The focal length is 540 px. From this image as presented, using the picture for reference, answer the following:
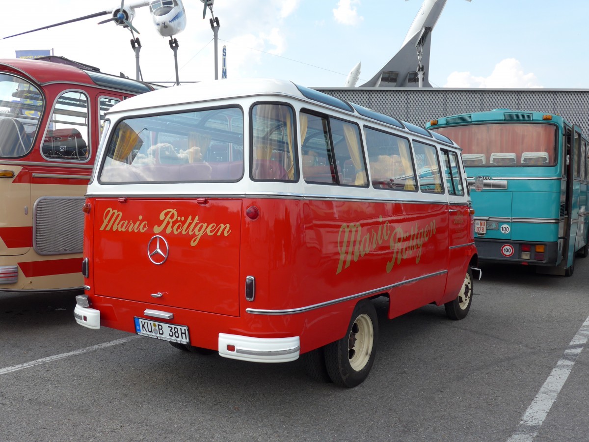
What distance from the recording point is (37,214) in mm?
5770

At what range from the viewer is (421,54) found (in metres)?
56.4

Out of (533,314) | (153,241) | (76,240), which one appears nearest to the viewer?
(153,241)

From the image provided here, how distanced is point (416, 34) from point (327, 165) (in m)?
61.6

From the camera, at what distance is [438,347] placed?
5.58 metres

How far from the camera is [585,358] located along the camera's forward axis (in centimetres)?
525

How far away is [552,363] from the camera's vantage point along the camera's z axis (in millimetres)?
5070

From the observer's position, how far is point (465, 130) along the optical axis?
32.2 ft

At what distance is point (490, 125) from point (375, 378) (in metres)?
6.46

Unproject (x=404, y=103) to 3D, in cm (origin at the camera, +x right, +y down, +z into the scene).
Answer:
(434, -465, 2130)

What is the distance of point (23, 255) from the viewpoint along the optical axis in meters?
5.68

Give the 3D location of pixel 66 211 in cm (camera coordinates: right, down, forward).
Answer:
(-255, -10, 602)

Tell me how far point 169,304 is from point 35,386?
135 cm

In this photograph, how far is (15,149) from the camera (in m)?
5.68

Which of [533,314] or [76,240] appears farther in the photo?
[533,314]

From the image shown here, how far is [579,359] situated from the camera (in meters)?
5.23

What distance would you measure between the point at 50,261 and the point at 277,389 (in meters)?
3.16

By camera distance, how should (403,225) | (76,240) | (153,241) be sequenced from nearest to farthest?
(153,241) → (403,225) → (76,240)

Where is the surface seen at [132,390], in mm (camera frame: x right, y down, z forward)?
(-1256, 1317, 4184)

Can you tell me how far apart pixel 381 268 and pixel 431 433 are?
1.44 metres

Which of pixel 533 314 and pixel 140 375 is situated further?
pixel 533 314

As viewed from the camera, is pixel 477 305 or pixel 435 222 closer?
pixel 435 222

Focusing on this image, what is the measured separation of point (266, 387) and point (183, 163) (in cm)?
188
